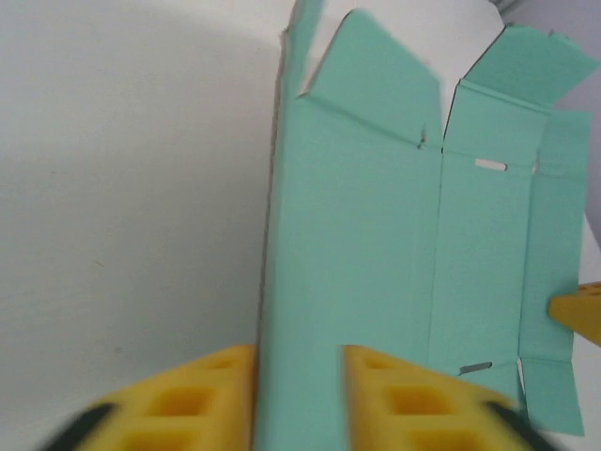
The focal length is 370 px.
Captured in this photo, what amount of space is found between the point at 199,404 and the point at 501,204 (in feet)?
0.860

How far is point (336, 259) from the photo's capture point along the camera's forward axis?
0.627 feet

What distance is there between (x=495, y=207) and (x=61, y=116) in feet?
0.887

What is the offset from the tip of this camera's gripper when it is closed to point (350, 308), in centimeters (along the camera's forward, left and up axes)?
(10.0, -2.6, -0.9)

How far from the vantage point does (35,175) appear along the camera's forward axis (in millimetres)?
151

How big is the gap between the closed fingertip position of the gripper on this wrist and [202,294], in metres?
0.096

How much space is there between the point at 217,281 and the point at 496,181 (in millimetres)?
209

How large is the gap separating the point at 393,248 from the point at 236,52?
0.162m

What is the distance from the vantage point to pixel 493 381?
25.6 centimetres

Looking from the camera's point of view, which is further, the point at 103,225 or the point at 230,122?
the point at 230,122

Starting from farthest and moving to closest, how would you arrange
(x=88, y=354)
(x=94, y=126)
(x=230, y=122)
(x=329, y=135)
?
(x=230, y=122) → (x=329, y=135) → (x=94, y=126) → (x=88, y=354)

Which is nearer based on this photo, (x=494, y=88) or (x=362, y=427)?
(x=362, y=427)

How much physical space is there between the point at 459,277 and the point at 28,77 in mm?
265

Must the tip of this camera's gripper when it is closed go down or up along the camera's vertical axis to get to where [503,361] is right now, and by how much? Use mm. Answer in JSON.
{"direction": "down", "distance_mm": 64}

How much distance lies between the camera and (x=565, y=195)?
0.277 meters

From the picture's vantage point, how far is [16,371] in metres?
0.129

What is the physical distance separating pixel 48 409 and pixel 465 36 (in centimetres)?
60.8

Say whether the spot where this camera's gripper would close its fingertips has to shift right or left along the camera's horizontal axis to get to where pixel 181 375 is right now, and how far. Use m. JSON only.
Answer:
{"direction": "left", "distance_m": 0.025}

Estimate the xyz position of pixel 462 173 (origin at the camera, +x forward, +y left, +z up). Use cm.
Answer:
(25.1, -11.3, 3.6)

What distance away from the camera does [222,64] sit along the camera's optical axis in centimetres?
23.0

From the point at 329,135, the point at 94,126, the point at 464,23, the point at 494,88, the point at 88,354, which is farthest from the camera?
the point at 464,23

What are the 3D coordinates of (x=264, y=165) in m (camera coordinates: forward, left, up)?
(0.225, 0.020, 0.036)

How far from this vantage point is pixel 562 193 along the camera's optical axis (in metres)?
0.277

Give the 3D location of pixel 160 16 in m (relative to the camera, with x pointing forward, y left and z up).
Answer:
(0.214, 0.080, 0.122)

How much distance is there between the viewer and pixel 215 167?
0.204m

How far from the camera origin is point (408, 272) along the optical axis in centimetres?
22.5

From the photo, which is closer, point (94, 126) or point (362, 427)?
point (362, 427)
